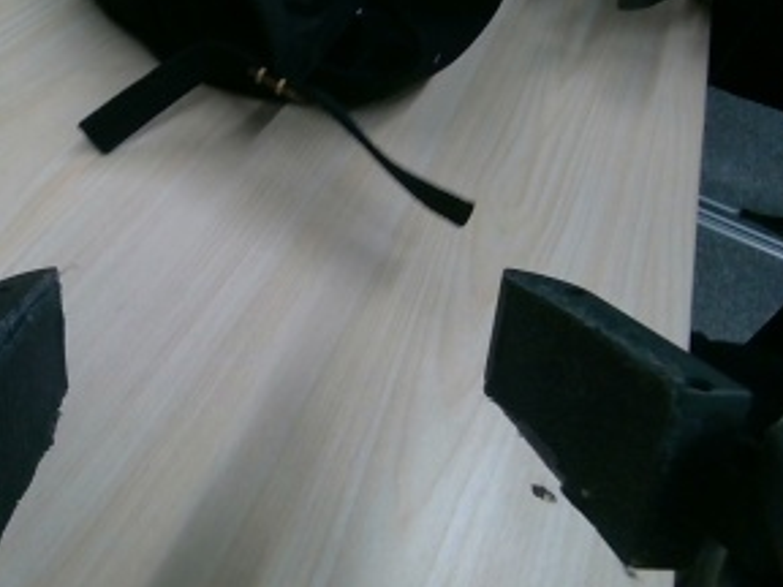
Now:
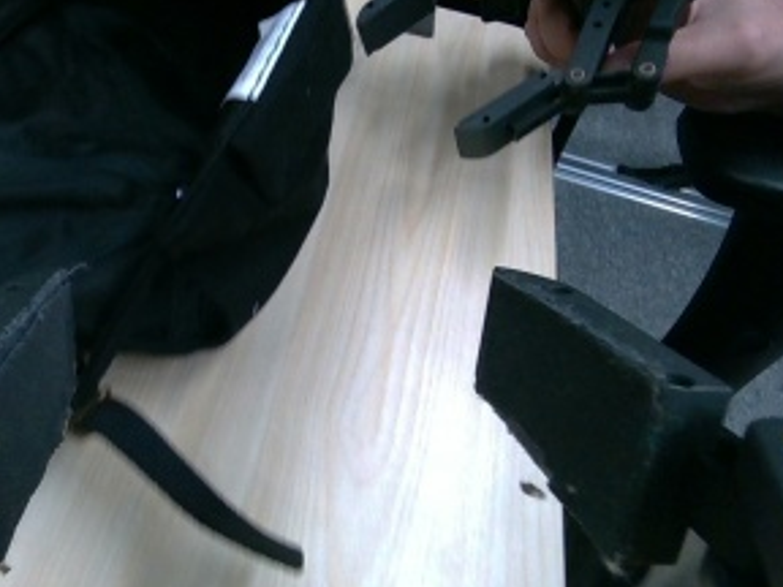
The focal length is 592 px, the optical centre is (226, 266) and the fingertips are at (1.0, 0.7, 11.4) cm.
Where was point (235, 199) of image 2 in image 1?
out of view
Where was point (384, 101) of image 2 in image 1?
out of view
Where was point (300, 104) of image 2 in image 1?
out of view
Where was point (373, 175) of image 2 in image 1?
[531, 35]
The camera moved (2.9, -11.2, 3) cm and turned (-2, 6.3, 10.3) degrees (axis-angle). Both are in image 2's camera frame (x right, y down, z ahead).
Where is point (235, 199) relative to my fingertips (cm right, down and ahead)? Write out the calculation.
Match in image 1: out of view, so can't triangulate
Depth ≈ 16.6 cm
Right of the camera = (x - centre x) * depth / focal length = (235 - 226) * 16.6 / 592 = 0.3 cm
Down from the camera = (y - centre y) * depth / focal length = (199 - 266) * 16.6 / 592 = -1.9 cm
Offset = (right, down, depth) - fingertips = (0.3, -1.9, 16.6) - (1.0, 0.7, 11.4) = (-0.7, -2.6, 5.2) cm
If I closed now, would that point be between the fingertips? no
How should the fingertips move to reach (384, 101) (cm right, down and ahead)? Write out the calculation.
Match in image 1: out of view, so can't triangulate
Depth ≈ 32.1 cm
Right of the camera = (x - centre x) * depth / focal length = (384 - 226) * 32.1 / 592 = 8.6 cm
Down from the camera = (y - centre y) * depth / focal length = (101 - 266) * 32.1 / 592 = -8.9 cm
Offset = (right, down, depth) - fingertips = (8.6, -8.9, 32.1) - (1.0, 0.7, 11.4) = (7.6, -9.6, 20.7) cm
If I closed now, would that point be between the fingertips? no
